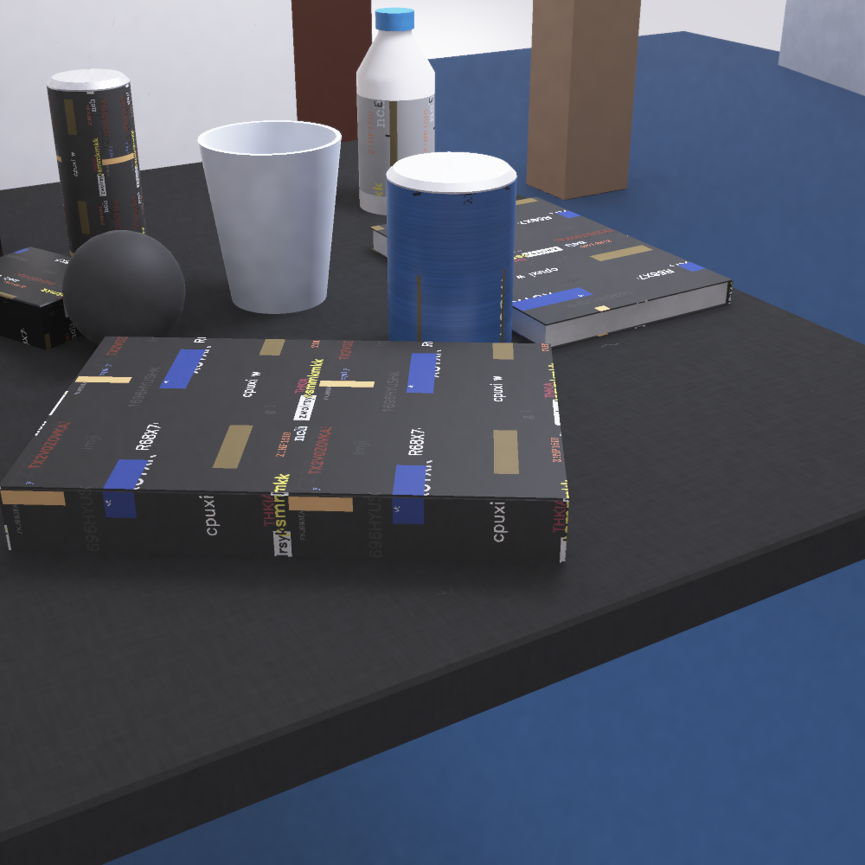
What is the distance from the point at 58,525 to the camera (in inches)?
20.97

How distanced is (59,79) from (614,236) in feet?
1.281

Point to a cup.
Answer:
(273, 209)

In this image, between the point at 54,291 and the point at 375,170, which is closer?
the point at 54,291

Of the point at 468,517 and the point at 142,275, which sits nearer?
the point at 468,517

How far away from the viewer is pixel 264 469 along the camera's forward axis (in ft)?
1.771

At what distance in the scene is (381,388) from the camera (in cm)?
61.4

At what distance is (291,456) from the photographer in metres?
0.550

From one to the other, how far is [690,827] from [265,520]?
1.133 m

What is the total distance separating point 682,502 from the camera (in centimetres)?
57.7

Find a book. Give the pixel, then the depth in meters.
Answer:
(593,278), 0.797 meters

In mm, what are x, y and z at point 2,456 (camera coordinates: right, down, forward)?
(-217, 12, 617)

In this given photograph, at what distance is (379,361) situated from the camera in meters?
0.644

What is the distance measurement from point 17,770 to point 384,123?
64.3cm

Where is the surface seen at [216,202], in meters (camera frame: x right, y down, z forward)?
(-0.135, -0.143, 0.763)

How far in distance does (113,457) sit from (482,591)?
0.177 m

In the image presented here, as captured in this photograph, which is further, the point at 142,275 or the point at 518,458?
the point at 142,275

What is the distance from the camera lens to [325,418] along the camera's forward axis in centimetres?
58.4

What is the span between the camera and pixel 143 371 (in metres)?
0.632
